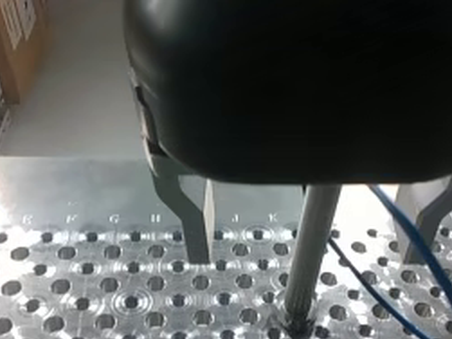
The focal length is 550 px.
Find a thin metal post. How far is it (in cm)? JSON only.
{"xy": [323, 195], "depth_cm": 18.6}
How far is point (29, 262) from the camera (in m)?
0.247
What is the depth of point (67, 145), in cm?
139.2
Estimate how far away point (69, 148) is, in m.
1.385
